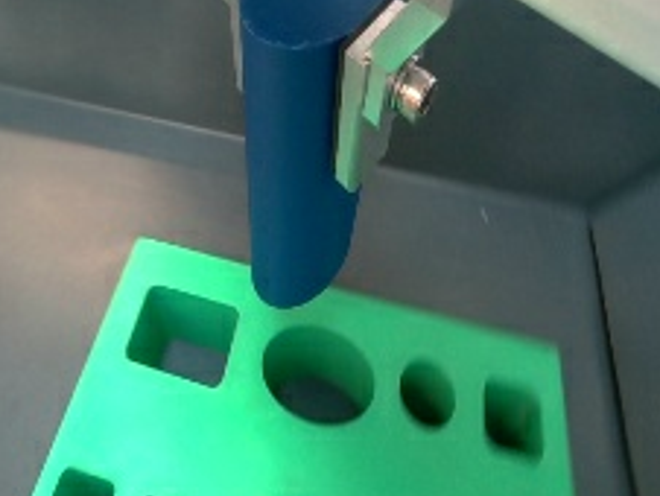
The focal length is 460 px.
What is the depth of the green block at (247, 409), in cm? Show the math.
Physical size: about 23.7 cm
Edge pixels: (68, 409), (562, 409)
Size in the image = 562 - 68 = 494 px
Depth = focal length * physical size / size in the image = 460 * 23.7 / 494 = 22.1 cm
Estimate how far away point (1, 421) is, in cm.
26.7
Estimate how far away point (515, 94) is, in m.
0.301
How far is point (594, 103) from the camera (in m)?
0.287
